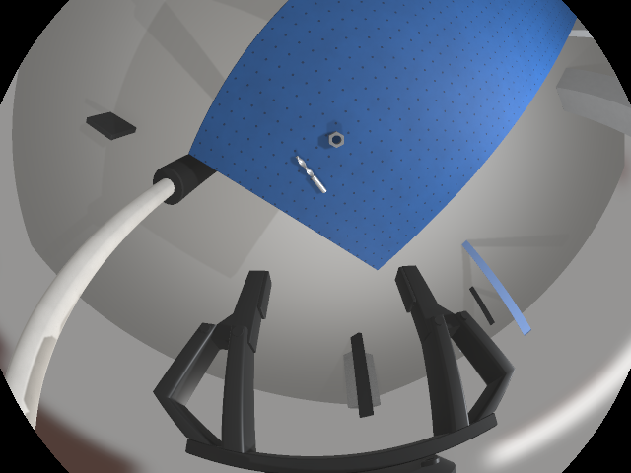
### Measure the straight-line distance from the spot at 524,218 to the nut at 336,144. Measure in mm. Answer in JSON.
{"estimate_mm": 2182}

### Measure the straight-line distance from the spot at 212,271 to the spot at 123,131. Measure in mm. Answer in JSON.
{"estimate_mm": 1273}

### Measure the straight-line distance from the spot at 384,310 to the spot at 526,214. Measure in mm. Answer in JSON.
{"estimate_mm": 1752}

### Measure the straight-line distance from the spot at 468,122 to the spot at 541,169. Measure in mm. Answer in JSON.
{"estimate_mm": 1881}

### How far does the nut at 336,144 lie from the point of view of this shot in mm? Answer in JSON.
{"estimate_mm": 349}

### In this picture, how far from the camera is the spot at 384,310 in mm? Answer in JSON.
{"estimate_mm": 1913}

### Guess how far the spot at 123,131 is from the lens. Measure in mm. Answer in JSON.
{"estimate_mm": 816}

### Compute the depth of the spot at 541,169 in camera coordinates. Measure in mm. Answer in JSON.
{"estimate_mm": 1046}

